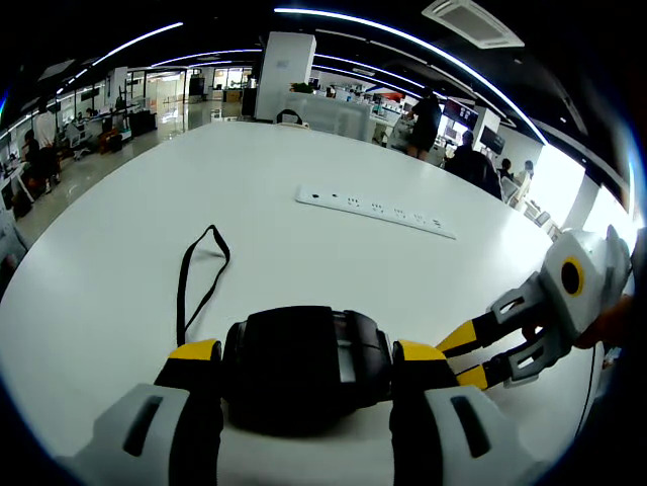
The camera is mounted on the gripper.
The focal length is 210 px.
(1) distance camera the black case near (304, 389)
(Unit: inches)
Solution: 2.4 in
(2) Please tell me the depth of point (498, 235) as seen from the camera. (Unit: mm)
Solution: 428 mm
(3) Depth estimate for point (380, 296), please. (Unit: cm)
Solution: 20.4 cm
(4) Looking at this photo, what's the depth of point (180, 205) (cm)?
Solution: 25.2 cm
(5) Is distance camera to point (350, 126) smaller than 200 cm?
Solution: yes
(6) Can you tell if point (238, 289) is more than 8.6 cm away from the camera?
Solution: yes
